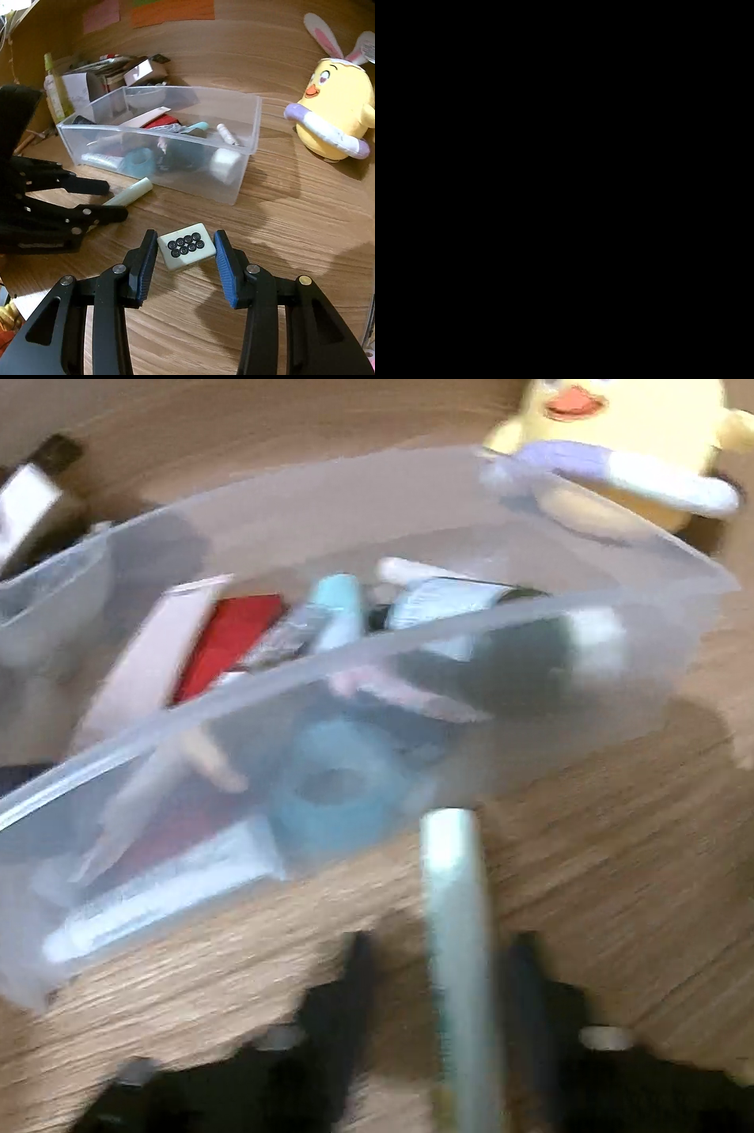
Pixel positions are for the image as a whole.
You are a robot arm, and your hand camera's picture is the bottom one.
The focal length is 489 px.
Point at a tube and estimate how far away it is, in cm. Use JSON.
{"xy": [466, 1009], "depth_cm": 11.3}
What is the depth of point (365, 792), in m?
0.124
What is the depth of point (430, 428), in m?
0.274
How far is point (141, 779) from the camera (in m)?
0.080
